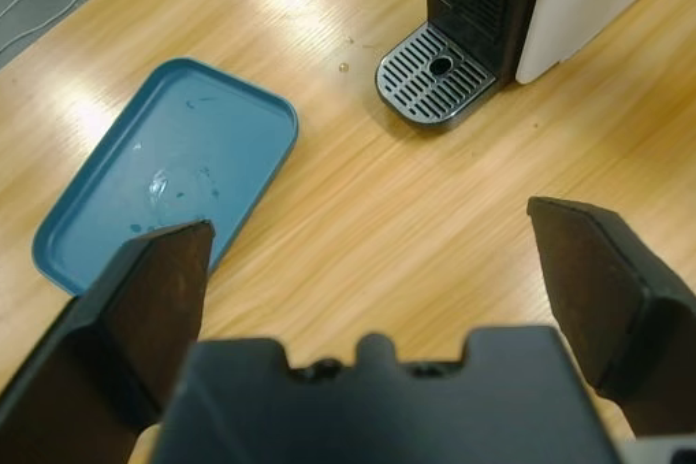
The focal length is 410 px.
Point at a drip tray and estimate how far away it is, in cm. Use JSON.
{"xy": [431, 80], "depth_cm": 33.4}
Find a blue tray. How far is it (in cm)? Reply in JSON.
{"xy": [200, 143], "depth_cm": 37.8}
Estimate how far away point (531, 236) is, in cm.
31.3
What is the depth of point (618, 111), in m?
0.330
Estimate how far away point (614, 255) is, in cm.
8.1
